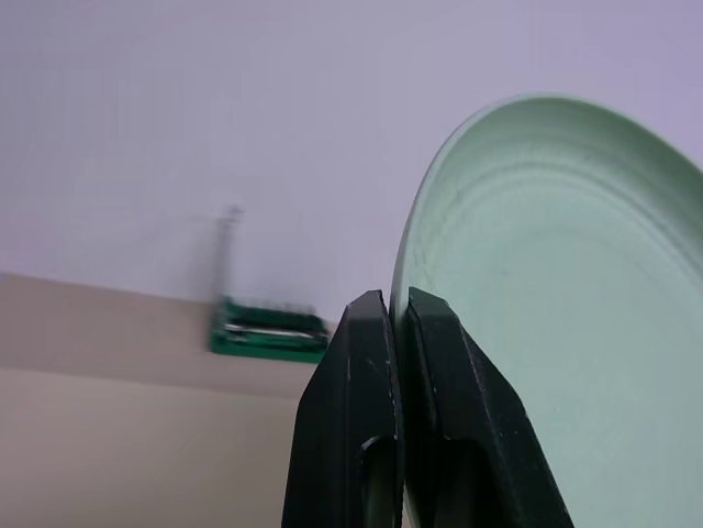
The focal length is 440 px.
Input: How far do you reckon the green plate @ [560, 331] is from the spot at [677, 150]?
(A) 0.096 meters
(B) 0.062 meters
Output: A
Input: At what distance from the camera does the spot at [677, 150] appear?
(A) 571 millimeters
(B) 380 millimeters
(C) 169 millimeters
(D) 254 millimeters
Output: C
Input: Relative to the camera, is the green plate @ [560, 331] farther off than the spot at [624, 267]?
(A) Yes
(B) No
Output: B
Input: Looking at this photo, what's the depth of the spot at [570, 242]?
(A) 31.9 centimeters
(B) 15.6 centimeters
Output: B
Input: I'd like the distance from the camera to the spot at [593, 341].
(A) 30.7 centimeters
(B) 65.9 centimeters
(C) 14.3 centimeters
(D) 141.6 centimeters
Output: C
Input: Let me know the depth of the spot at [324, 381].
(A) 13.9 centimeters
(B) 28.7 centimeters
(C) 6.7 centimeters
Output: C
